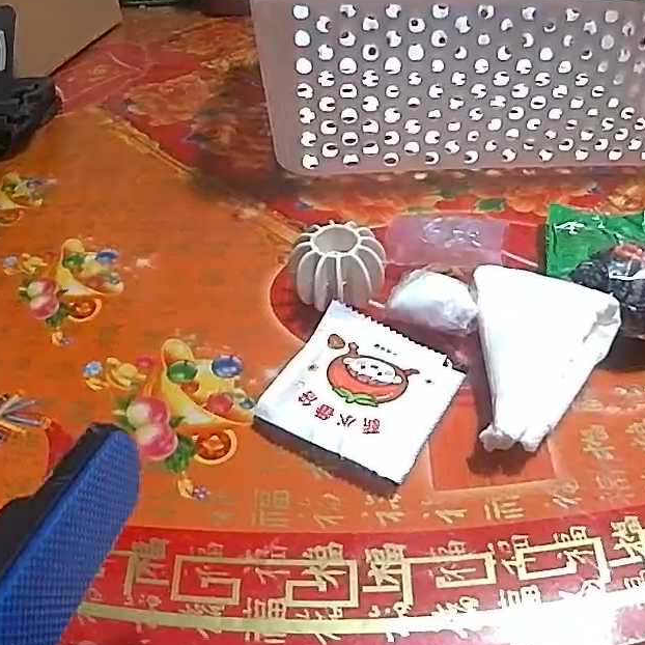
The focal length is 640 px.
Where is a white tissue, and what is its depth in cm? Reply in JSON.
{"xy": [550, 330], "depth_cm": 23.9}
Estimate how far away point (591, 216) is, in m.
0.34
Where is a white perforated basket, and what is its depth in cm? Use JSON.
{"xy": [412, 49], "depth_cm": 31.5}
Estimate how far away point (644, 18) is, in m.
0.32
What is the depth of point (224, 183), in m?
0.38
